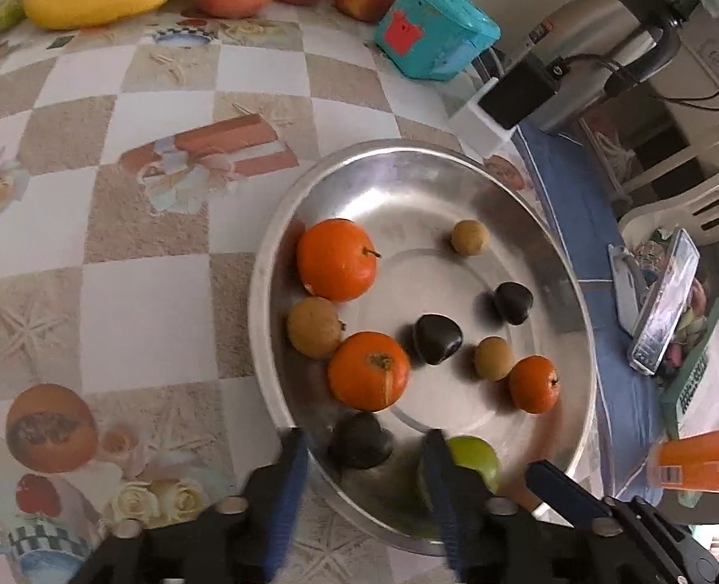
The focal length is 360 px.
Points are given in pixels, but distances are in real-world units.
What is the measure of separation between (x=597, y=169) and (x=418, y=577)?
0.56 m

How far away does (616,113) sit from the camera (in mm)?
453

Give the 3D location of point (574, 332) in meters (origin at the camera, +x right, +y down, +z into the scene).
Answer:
(0.157, 0.025, 0.227)

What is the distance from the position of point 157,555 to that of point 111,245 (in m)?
0.14

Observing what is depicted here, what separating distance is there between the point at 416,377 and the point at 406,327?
0.03 m

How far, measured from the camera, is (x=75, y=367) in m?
0.12

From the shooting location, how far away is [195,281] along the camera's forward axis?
6.18 inches

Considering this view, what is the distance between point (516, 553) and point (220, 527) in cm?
6.4

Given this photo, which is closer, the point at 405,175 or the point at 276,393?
the point at 276,393

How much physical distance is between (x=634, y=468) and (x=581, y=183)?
0.35 meters

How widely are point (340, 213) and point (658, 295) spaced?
0.33 meters

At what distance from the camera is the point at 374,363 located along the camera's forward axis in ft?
0.48

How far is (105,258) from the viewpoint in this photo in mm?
141

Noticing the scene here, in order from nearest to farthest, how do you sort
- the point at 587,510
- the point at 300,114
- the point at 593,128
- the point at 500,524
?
the point at 500,524 < the point at 587,510 < the point at 300,114 < the point at 593,128

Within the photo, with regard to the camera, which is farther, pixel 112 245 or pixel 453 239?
pixel 453 239

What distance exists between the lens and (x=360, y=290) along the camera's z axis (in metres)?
0.16

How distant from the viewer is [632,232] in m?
0.42

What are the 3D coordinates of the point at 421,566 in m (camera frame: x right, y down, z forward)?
(0.034, 0.146, 0.150)

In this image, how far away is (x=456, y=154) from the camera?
8.53 inches

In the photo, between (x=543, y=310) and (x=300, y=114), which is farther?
(x=543, y=310)

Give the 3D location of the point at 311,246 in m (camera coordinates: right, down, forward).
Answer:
(-0.021, -0.020, 0.155)

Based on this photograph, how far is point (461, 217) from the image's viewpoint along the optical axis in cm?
23.9

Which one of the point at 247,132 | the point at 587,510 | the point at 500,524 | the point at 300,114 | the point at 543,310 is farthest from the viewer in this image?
the point at 543,310
